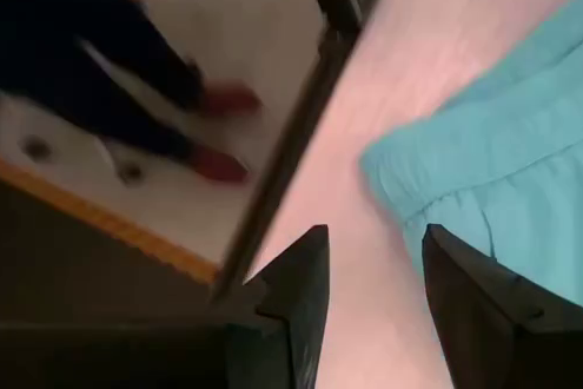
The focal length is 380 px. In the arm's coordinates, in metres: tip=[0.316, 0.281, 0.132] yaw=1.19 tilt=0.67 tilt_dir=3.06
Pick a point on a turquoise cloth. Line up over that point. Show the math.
Turquoise cloth: pixel (555, 165)
Spot straight below the gripper: (404, 264)
Error right in the picture ~ 0.087 m
Error up in the picture ~ 0.053 m
Picture right, in the arm's axes = (cos(yaw), sin(yaw)) = (cos(1.19), sin(1.19)) = (0.372, 0.928)
Picture up, in the arm's axes = (-sin(yaw), cos(yaw)) = (-0.928, 0.372)
Move = error right * picture right + error up * picture up = 0.087 * (0.372, 0.928) + 0.053 * (-0.928, 0.372) = (-0.017, 0.100) m
Target = tip + move = (0.316, 0.281) + (-0.017, 0.100) = (0.299, 0.381) m
Distance to move = sqrt((-0.017)**2 + 0.100**2) = 0.101 m
Lined up to begin with (within 0.02 m)? 0.101 >= 0.02, so no
